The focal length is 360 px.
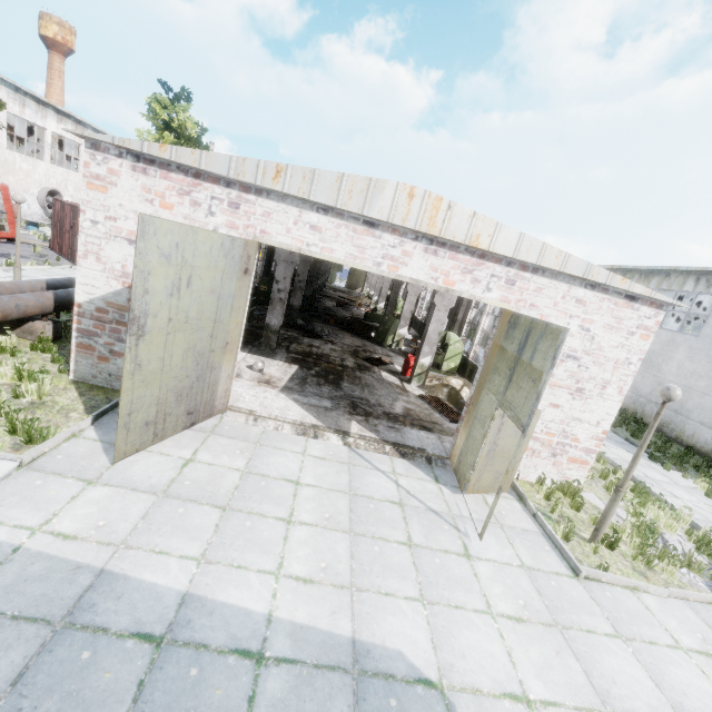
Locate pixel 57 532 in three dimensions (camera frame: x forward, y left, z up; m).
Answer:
(4.42, 3.71, -2.19)

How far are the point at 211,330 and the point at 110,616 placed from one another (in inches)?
177

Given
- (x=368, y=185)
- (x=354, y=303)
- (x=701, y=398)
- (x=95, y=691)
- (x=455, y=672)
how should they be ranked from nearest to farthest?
(x=95, y=691), (x=455, y=672), (x=368, y=185), (x=701, y=398), (x=354, y=303)

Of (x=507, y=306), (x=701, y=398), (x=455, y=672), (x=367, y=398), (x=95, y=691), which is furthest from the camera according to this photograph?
(x=701, y=398)

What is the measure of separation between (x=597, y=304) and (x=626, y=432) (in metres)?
11.8

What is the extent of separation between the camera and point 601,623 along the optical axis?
527cm

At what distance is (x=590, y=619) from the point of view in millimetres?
5297

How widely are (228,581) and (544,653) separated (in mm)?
4127

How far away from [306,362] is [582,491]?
30.9ft

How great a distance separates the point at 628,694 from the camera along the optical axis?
4328mm

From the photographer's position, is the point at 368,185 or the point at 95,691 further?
the point at 368,185

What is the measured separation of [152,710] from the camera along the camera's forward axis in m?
3.08

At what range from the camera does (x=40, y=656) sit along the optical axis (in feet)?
10.6

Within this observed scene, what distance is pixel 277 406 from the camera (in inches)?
361

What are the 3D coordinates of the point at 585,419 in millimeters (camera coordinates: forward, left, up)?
(8648, -5581, -1554)

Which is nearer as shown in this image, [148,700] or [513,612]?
[148,700]

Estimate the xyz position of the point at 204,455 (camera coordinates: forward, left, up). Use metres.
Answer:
(6.63, 2.83, -1.86)

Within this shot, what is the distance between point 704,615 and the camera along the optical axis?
6.01 meters

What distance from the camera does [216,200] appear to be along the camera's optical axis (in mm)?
7148

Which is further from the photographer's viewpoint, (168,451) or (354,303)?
(354,303)

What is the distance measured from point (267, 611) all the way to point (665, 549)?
7.80m

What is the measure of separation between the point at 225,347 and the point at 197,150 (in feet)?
12.3

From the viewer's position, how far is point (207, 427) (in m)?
7.56
